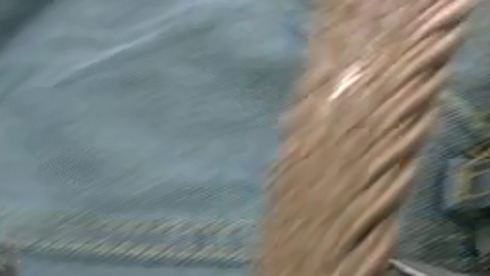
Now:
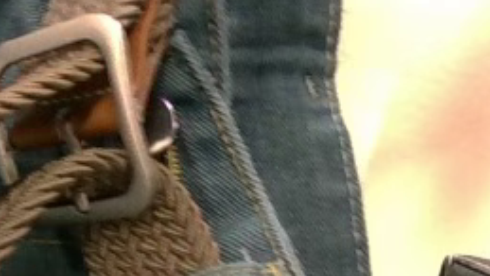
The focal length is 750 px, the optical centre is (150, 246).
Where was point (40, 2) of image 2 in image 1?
out of view
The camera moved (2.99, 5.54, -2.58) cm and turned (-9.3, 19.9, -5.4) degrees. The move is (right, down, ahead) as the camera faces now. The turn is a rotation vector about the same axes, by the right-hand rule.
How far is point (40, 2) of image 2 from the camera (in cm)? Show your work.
In image 1: out of view, so can't triangulate
Depth by eye ≈ 20.6 cm
